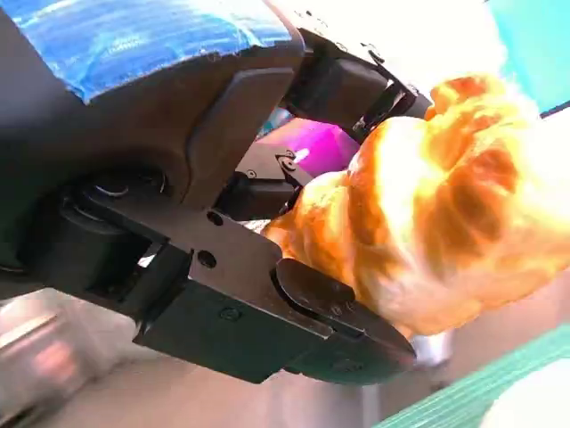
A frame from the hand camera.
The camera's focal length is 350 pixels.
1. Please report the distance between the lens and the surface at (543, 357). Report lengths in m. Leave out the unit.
0.360
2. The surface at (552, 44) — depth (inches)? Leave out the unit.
32.6
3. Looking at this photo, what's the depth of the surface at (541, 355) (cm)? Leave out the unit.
36.3
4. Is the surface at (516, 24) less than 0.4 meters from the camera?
no
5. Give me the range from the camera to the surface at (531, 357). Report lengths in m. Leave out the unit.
0.368
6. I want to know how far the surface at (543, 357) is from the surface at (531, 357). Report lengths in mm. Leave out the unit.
11
